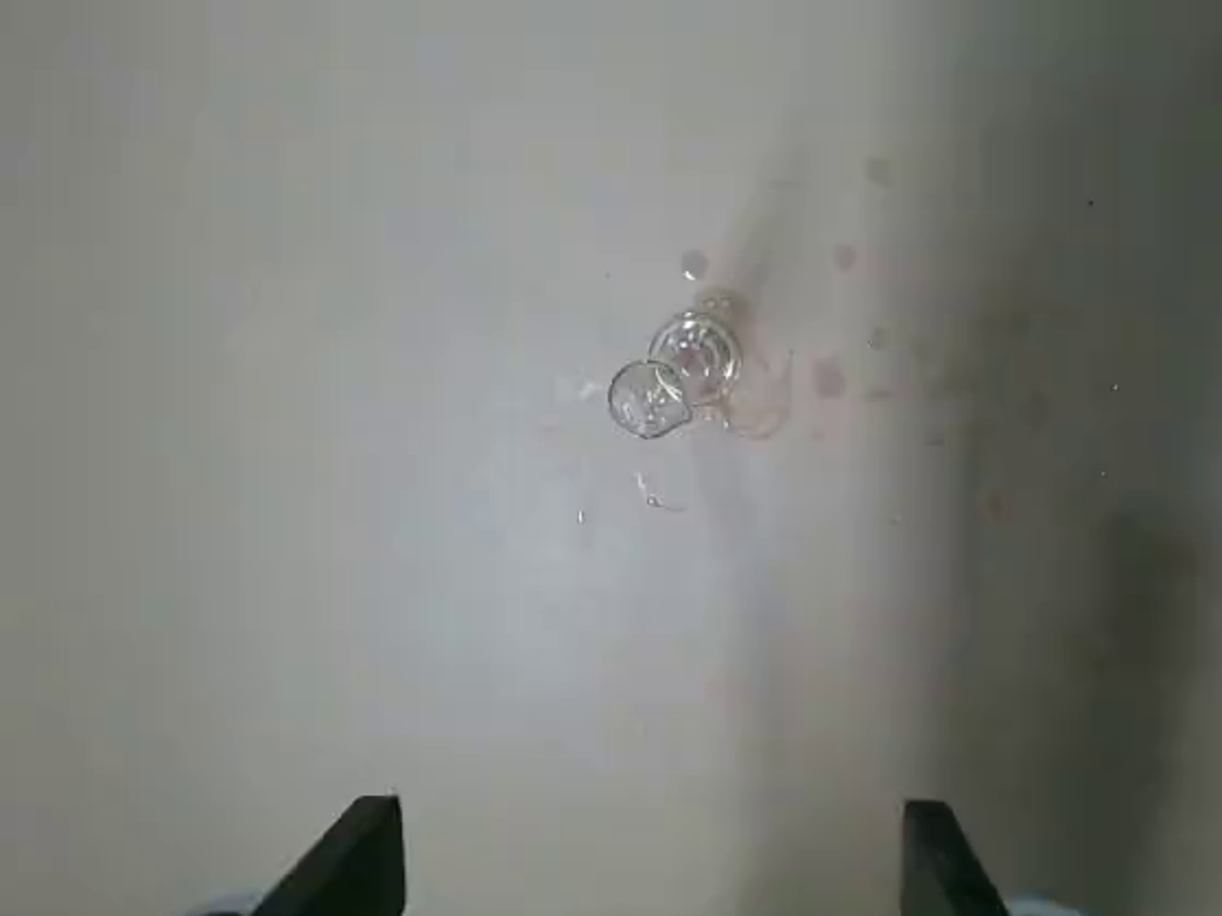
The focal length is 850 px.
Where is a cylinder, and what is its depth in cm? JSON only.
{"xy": [670, 383], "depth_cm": 55.6}
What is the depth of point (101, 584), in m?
0.623
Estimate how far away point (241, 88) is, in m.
0.526
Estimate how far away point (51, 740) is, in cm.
66.1
